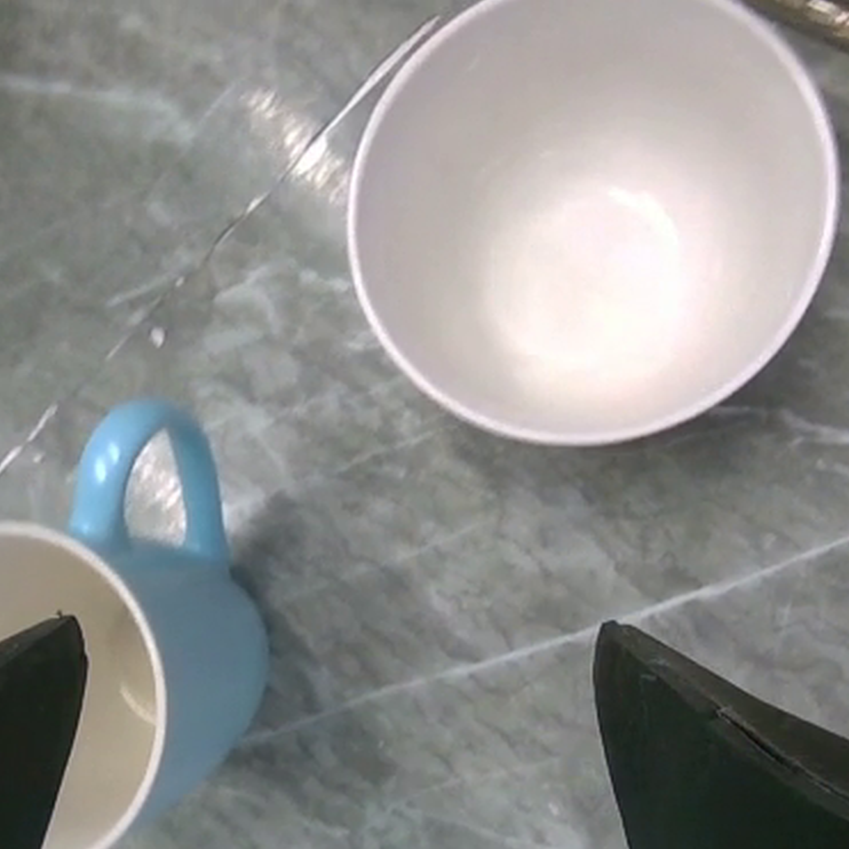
1. Which direction, left or right, would a camera pan that heads away from the light blue mug?
Right
2. Suppose you stand behind the camera facing the same way. Which shoulder, right or left, is the light blue mug closer to?
Left
